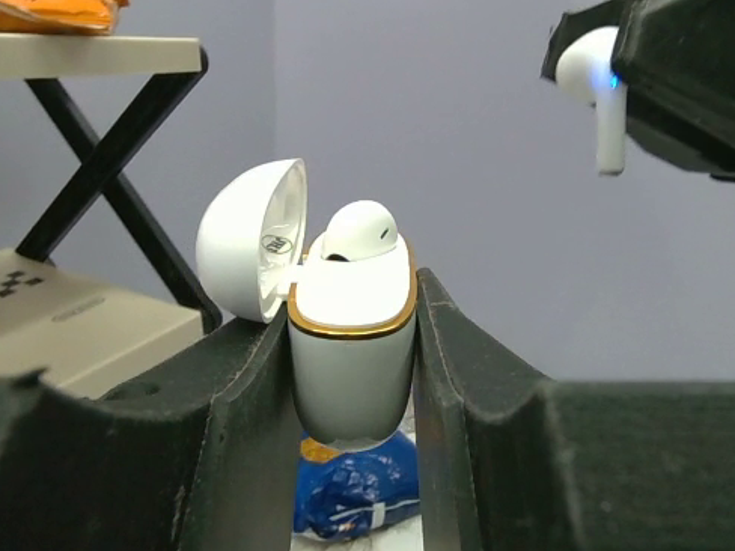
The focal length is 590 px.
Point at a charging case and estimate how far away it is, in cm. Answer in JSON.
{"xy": [353, 310], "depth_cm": 9.8}
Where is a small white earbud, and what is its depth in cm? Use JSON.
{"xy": [362, 231], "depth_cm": 12.1}
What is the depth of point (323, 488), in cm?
54.8
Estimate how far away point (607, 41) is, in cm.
12.4
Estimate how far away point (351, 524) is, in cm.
53.2
